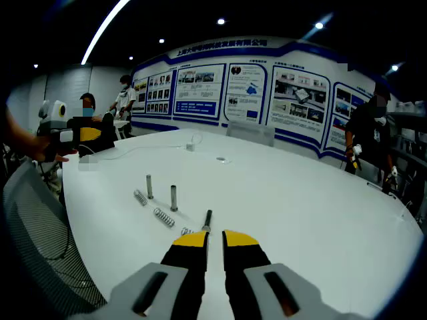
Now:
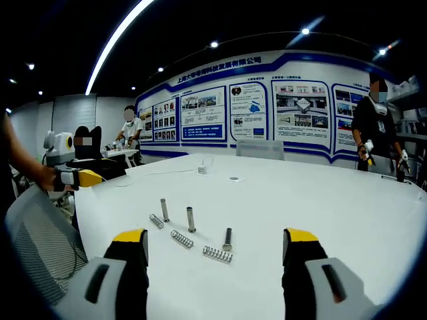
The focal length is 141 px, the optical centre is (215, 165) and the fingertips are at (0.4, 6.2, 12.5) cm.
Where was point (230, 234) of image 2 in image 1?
[210, 216]
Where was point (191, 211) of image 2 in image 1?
[174, 190]
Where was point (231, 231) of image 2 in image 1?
[211, 213]
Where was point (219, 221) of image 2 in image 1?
[201, 200]
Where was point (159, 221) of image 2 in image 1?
[142, 198]
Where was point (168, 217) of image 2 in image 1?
[152, 194]
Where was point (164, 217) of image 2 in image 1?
[148, 194]
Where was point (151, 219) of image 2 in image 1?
[135, 194]
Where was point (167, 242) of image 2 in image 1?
[149, 219]
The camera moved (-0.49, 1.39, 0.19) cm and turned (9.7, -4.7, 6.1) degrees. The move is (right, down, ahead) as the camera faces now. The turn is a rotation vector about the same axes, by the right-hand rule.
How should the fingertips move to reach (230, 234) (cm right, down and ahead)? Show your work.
Same point in image 1: (210, 216)
Lens distortion: too large to triangulate
Depth by eye ~ 24.8 cm
Right of the camera ~ 2.8 cm
Down from the camera ~ 13.3 cm
From the fingertips = (right, down, depth) - fingertips = (2.8, 13.3, 24.8) - (0.4, 6.2, 12.5) = (2.4, 7.1, 12.3) cm
Is that point where the fingertips would close? no
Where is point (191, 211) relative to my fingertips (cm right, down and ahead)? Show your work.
Same point in image 1: (174, 190)
Lens distortion: small
Corrected for the turn = (174, 190) rotated by (-9.7, 4.7, -6.1) degrees = (189, 219)
Disparity in y = 219 - 211 = 8 px, too small to triangulate
Depth by eye ~ 26.3 cm
Right of the camera ~ -4.8 cm
Down from the camera ~ 9.1 cm
From the fingertips = (right, down, depth) - fingertips = (-4.8, 9.1, 26.3) - (0.4, 6.2, 12.5) = (-5.2, 2.9, 13.8) cm
Is that point where the fingertips would close? no
